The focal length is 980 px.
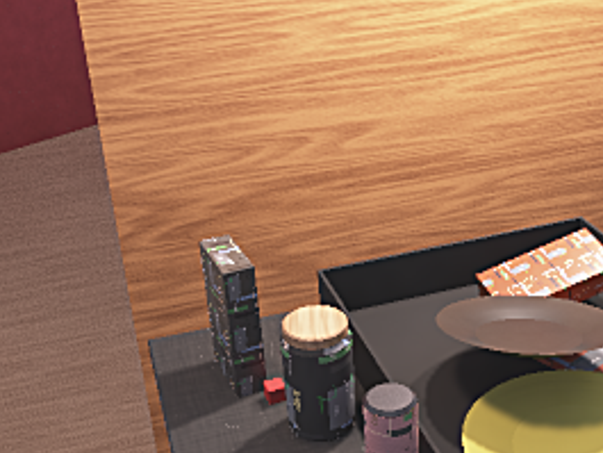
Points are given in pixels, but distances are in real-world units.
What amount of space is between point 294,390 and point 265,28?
668mm

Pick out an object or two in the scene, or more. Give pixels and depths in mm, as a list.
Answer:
- can [392,449]: 944 mm
- box [556,272]: 1264 mm
- plate [583,447]: 1050 mm
- jar [319,372]: 1061 mm

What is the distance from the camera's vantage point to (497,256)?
1385 mm

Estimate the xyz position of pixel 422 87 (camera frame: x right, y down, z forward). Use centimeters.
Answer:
(20.4, -23.3, 164.3)

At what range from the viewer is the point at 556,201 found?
5.918 feet

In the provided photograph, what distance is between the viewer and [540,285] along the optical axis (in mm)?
1252

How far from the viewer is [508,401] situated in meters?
1.12

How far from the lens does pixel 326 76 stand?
1.59 m

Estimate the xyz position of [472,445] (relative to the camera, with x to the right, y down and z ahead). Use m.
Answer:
(0.186, 0.237, 1.054)

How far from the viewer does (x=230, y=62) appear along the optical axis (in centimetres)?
154.7

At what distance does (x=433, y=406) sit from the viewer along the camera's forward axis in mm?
1145

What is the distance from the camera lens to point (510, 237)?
1379 millimetres
